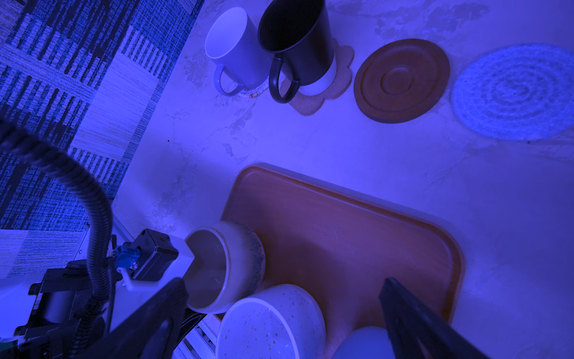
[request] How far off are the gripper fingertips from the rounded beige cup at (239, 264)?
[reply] 14.4cm.
